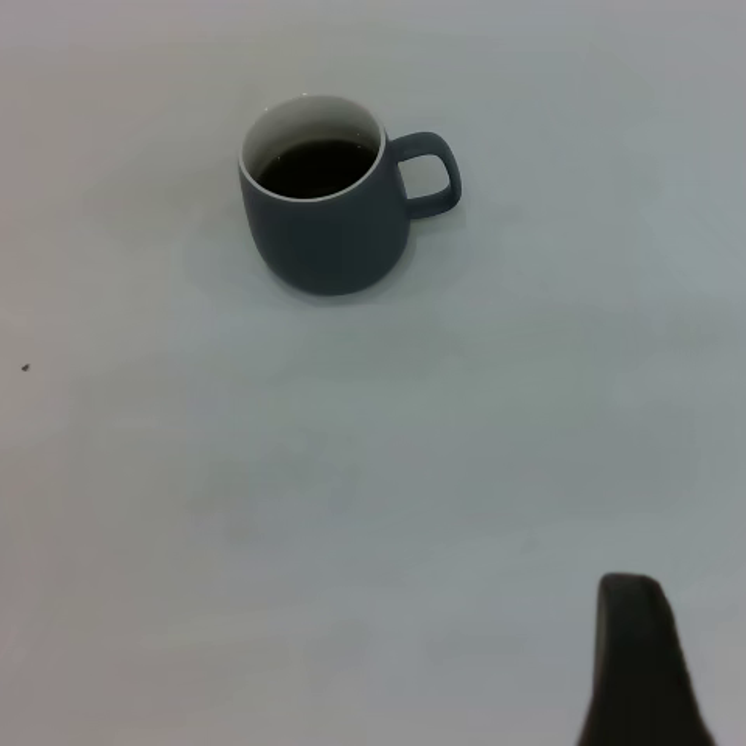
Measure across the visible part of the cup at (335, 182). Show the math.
True size ≈ 10.8 cm
Edge pixels: (265, 112), (403, 249)
Size in the image = √((403 - 265)² + (249 - 112)²) = 194 px
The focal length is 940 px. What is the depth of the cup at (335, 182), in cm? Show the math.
Distance = focal length · true size / size in the image = 940 · 10.8 / 194 = 52.3 cm
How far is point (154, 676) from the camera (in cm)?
44.9
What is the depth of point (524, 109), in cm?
61.8
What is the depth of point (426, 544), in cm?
48.0
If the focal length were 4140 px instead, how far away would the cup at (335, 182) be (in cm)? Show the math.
Distance = focal length · true size / size in the image = 4140 · 10.8 / 194 = 230.5 cm
